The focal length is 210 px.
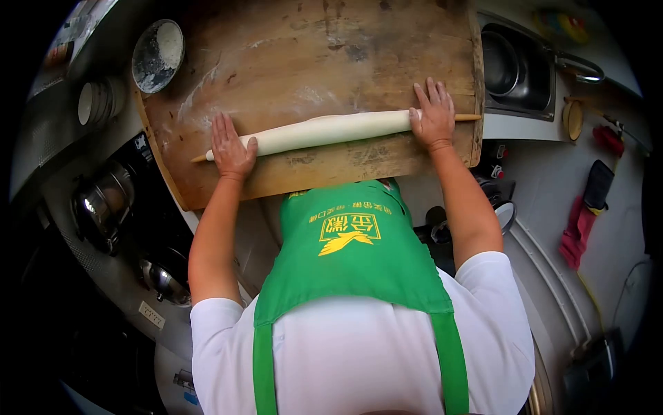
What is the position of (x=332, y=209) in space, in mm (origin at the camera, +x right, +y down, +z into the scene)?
(-5, 8, 392)

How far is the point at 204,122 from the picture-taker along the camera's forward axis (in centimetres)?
45.0

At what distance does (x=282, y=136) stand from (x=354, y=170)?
0.668 feet

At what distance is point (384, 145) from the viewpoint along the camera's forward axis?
1.672 ft

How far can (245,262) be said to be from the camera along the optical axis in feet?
3.400

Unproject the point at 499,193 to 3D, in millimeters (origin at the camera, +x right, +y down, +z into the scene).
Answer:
(1051, -75, 1060)

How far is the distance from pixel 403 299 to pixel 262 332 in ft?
0.519

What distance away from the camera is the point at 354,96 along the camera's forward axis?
1.436ft

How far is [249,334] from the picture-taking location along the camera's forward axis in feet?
0.670

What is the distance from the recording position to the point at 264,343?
189 millimetres

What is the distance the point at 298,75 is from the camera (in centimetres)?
40.4

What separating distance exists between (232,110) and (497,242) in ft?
2.028

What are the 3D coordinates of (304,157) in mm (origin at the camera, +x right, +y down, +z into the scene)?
(-78, -120, 524)

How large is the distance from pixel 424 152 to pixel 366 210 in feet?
0.899

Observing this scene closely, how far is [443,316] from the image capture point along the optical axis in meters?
0.181

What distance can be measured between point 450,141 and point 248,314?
520 millimetres

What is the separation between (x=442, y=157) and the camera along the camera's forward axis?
1.360 ft
